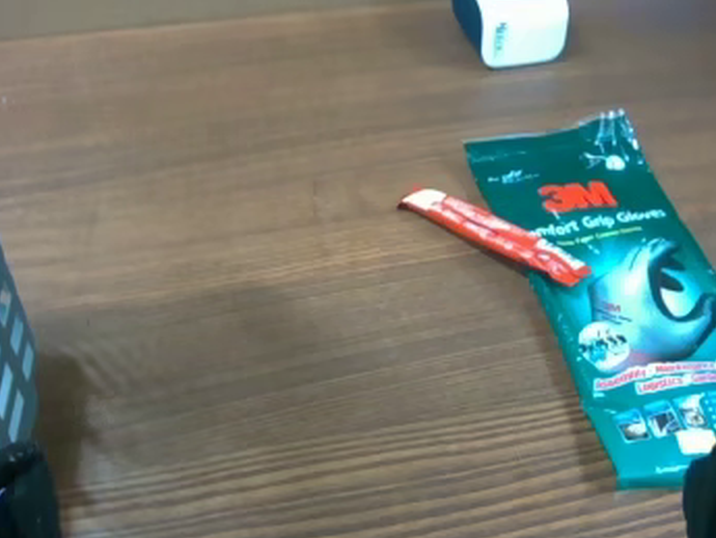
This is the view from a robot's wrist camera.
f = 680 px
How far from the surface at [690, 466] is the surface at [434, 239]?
Approximately 8.7 inches.
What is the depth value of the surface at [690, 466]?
13.7 inches or so.
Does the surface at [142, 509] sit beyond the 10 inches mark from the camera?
Yes.
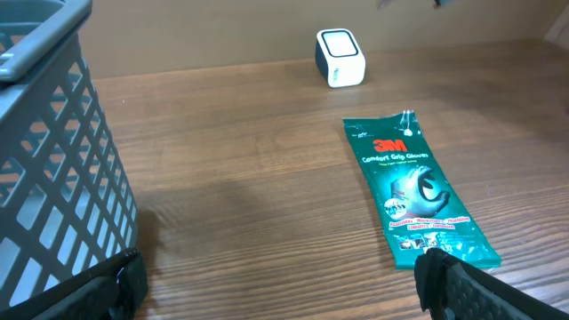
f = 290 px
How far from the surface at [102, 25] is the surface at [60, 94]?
Approximately 19.8 inches.
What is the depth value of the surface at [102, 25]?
23.6 inches or so.
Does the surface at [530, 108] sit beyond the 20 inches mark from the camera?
Yes.
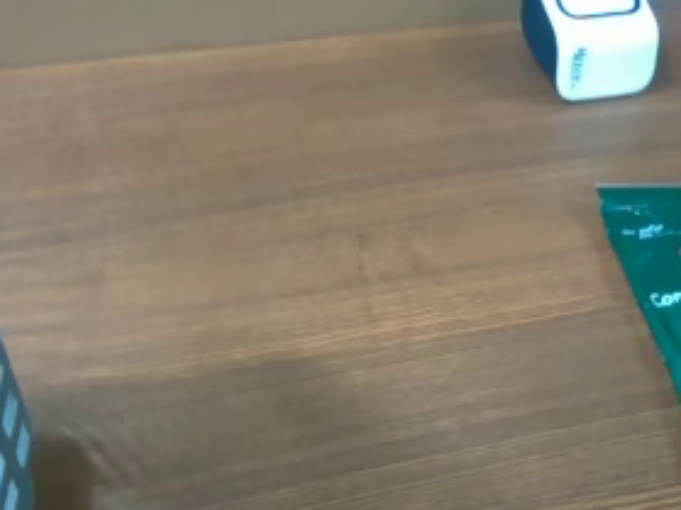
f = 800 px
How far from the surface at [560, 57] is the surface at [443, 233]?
Approximately 7.9 inches.
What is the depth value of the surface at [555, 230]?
20.8 inches or so.
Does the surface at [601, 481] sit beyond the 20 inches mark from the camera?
No.
